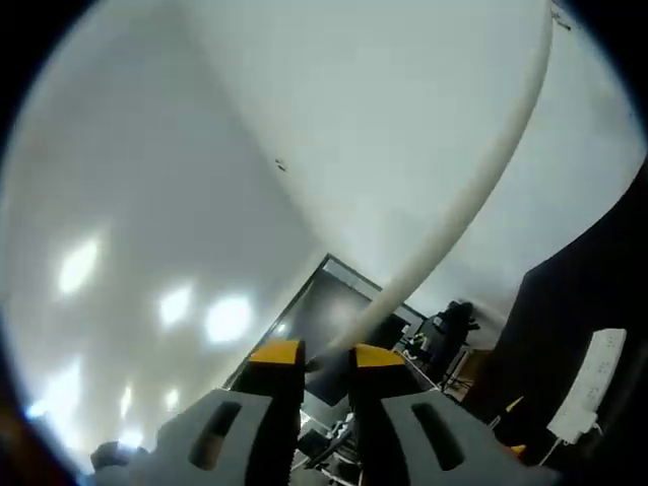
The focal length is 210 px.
How far back from the lens is the spot at pixel x=304, y=193? Reply in plain English.
=> The camera is separated from the spot at pixel x=304, y=193 by 1.70 meters.
How far back from the lens is the spot at pixel x=266, y=287? Reply in plain English.
=> The camera is separated from the spot at pixel x=266, y=287 by 2.38 meters.
How far back from the lens is the spot at pixel x=468, y=261? Reply in plain English.
=> The camera is separated from the spot at pixel x=468, y=261 by 0.92 meters.
